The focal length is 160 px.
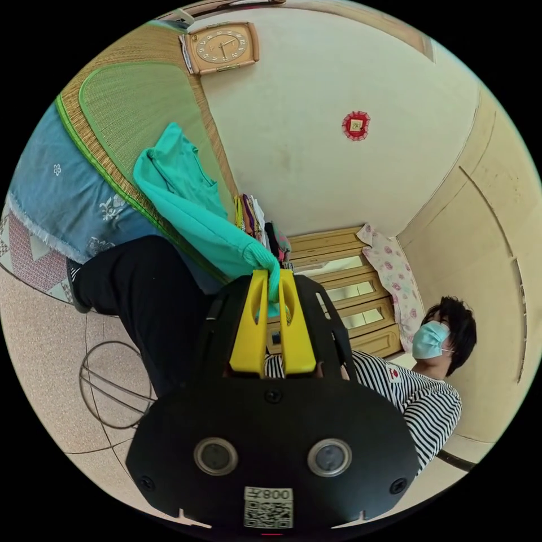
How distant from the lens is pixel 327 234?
7.429 feet

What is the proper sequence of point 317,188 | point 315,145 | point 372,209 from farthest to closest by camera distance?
point 372,209, point 317,188, point 315,145

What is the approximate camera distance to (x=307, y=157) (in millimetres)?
1176

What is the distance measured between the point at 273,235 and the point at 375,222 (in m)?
1.812

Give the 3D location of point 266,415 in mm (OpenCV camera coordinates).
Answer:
(-2, 47, 40)

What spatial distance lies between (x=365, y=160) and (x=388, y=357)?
2358 mm

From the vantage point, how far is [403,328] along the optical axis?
5.205 ft

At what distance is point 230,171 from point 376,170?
1.541m

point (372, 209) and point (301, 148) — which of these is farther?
point (372, 209)

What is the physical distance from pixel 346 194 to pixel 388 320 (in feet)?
5.596

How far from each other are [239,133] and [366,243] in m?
2.100

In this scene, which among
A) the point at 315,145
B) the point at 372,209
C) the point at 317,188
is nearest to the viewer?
the point at 315,145

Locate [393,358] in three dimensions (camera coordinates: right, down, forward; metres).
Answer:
(1.577, 1.087, 1.521)

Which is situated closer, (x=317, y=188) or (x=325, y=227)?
(x=317, y=188)

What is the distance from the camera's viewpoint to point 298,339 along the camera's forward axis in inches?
2.84

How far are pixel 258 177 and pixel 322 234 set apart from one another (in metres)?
1.326

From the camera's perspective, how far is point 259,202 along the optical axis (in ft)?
5.411

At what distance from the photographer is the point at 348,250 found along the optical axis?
6.984ft

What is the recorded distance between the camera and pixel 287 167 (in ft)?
4.167

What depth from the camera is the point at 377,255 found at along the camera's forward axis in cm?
197.4

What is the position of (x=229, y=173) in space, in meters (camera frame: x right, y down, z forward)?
(-0.361, -0.856, 1.160)

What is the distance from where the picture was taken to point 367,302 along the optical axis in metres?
1.889

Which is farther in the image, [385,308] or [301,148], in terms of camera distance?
[385,308]
